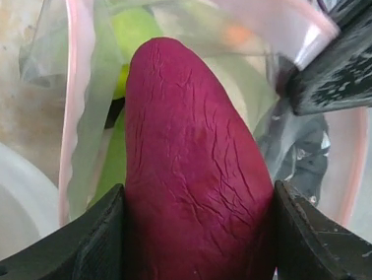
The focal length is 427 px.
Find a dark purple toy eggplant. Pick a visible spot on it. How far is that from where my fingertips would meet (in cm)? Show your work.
Where the fingertips would meet: at (204, 192), depth ≈ 14.9 cm
Dark purple toy eggplant: at (188, 108), depth ≈ 12.9 cm
Ahead = object depth - fingertip depth = 12.9 - 14.9 = -2.0 cm
Right of the fingertips ≈ -0.5 cm
Down from the fingertips ≈ -2.8 cm
Straight-line distance = sqrt(ahead^2 + right^2 + down^2) = sqrt((-2.0)^2 + (-0.5)^2 + (-2.8)^2) = 3.5 cm
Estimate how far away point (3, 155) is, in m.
0.20
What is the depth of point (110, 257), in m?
0.12
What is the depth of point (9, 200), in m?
0.20
